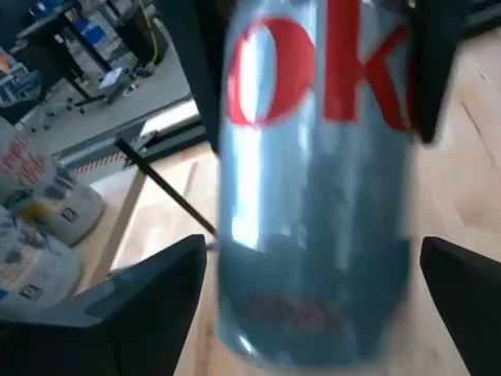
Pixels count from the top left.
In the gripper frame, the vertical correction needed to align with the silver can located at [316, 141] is 38 mm up.
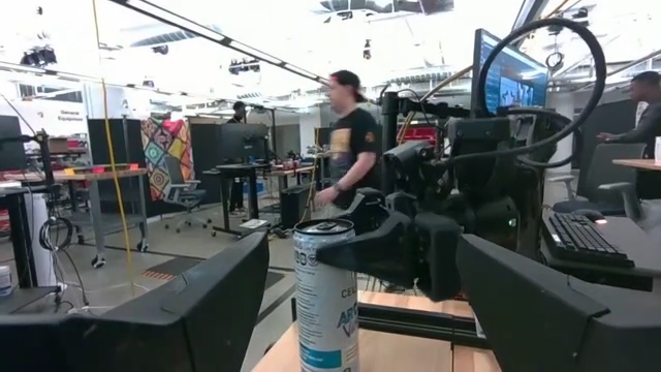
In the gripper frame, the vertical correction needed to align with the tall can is 116 mm down.
